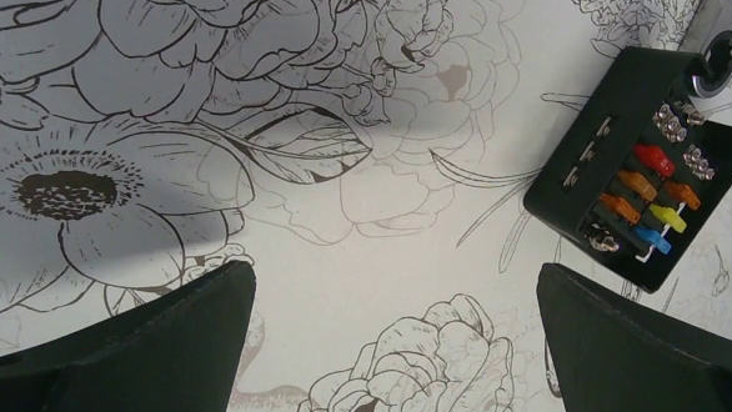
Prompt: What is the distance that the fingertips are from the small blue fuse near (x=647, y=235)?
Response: 0.142 m

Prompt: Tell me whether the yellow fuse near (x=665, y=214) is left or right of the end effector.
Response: Right

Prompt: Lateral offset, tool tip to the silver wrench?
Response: Right 0.155 m

